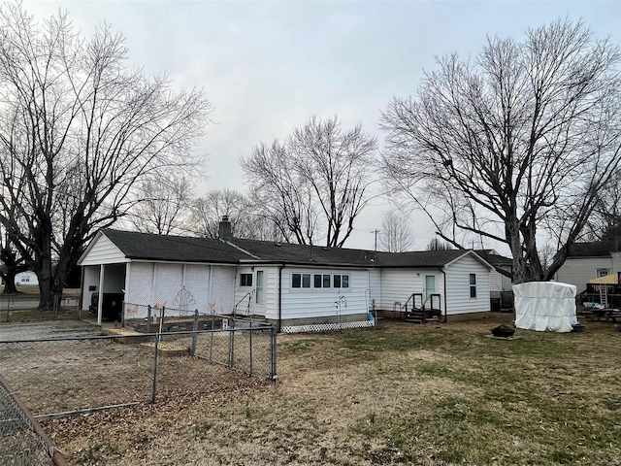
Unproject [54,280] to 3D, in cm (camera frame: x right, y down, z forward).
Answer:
(-1411, 260, 2123)

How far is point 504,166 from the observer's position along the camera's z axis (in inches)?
808

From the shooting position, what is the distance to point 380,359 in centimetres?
973

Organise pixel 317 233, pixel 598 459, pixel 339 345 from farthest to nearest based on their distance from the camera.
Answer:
pixel 317 233
pixel 339 345
pixel 598 459

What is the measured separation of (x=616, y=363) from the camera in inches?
365

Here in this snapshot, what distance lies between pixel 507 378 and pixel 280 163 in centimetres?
2908

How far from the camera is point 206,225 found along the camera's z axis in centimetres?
4516

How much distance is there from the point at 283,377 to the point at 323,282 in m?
8.65

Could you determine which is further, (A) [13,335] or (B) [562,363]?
(A) [13,335]

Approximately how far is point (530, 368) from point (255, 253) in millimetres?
12461

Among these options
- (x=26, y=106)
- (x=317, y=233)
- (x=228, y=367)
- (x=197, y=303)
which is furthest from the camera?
(x=317, y=233)

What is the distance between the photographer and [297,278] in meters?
15.6

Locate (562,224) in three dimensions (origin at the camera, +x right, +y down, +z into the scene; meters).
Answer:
(13.08, -0.43, 19.98)

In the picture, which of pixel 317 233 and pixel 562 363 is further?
pixel 317 233

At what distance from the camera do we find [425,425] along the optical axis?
5.26m

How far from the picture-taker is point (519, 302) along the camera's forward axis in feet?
55.8

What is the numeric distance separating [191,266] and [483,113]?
1660cm

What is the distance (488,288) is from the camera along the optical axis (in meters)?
22.8

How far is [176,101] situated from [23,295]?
1060 inches

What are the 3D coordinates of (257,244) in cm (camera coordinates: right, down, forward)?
(-288, 61, 2097)

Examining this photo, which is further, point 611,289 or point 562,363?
point 611,289

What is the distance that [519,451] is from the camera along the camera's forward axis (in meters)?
4.49

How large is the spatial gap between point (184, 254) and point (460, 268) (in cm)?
1414
